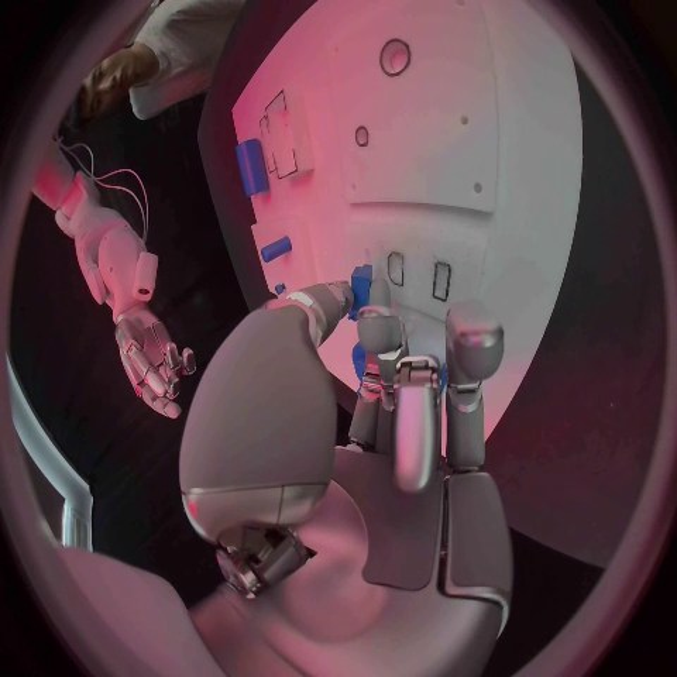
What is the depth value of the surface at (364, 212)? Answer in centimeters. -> 14.0 centimetres
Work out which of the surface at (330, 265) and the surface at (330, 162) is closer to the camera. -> The surface at (330, 162)
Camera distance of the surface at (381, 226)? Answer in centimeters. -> 13.2 centimetres
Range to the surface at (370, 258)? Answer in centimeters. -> 15.1 centimetres
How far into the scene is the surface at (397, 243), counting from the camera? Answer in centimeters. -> 12.7 centimetres
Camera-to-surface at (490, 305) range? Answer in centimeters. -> 10.2 centimetres
